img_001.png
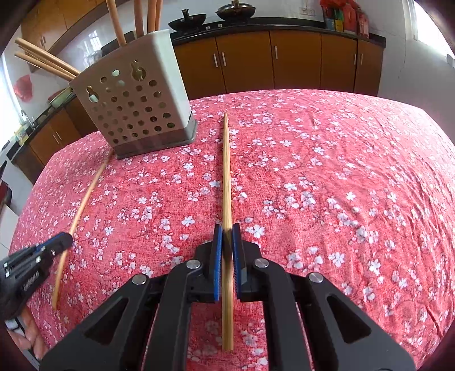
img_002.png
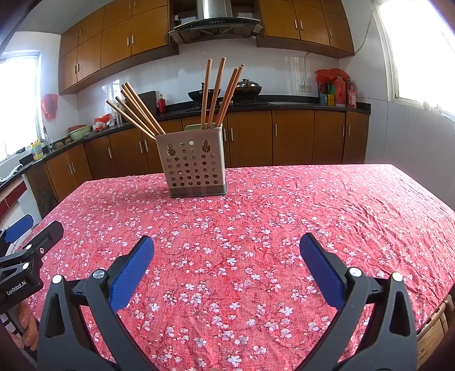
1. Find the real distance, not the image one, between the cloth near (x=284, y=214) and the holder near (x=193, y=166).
Approximately 197 mm
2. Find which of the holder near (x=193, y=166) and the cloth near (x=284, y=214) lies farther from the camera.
The holder
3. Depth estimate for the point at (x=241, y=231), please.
Approximately 268 mm
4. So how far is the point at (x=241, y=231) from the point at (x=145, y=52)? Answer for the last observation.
Approximately 1872 mm
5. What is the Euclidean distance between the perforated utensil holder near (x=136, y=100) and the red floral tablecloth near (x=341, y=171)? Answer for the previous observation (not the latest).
Approximately 232 mm
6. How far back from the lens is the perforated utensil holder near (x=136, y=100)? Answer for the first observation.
Approximately 161 mm
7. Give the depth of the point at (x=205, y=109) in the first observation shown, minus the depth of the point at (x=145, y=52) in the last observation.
-956 mm
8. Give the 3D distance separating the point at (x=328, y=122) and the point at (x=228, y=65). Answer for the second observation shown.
Approximately 1219 mm
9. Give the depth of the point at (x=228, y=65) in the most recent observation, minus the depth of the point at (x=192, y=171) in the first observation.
1443 mm
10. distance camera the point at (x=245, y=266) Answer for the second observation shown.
Approximately 207 mm
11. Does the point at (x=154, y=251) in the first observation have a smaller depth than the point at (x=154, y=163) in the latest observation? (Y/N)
Y
